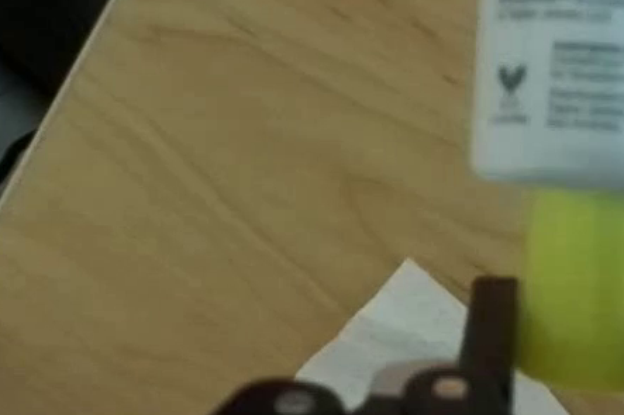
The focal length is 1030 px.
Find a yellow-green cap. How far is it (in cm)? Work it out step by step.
Pixel: (595, 283)
Edges: (587, 387), (603, 193)
Apparent span = √((603 - 587)² + (387 - 193)²) = 195 px
Actual span ≈ 2.9 cm
Distance from the camera = focal length · actual span / apparent span = 1030 · 2.9 / 195 = 15.3 cm
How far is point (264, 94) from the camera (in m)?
0.278
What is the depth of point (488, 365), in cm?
13.7
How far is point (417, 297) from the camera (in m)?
0.276
